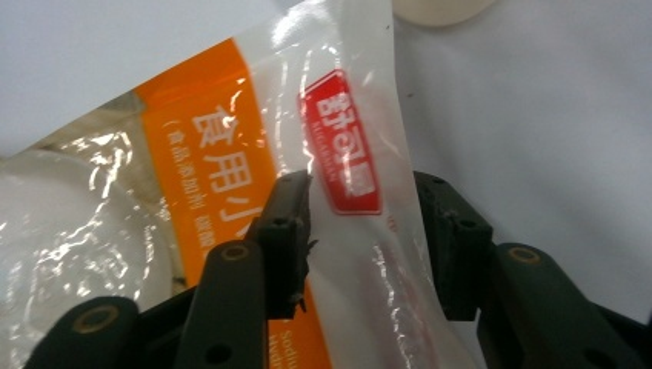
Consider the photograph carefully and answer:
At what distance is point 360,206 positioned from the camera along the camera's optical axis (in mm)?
88

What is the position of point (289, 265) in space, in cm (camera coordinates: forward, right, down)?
(7.5, -0.8, 1.8)

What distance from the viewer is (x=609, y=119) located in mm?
107

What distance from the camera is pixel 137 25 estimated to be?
13.7 centimetres

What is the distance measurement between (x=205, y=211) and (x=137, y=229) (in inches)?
1.23

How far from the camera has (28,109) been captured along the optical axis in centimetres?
14.1

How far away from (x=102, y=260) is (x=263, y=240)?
76 millimetres

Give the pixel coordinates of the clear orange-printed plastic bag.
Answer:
[231, 154]

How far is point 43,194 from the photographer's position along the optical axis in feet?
0.388

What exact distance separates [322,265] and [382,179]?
0.094 ft

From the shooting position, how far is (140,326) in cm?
5.9

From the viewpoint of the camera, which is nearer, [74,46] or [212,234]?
[212,234]

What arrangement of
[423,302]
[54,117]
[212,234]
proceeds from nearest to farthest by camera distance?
[423,302] < [212,234] < [54,117]

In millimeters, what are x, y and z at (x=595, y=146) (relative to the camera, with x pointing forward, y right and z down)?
(107, 87, -12)

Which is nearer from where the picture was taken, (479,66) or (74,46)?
(479,66)

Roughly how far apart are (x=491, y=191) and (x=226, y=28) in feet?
0.376

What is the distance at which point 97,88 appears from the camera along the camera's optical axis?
0.447ft

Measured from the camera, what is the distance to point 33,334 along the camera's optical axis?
115mm
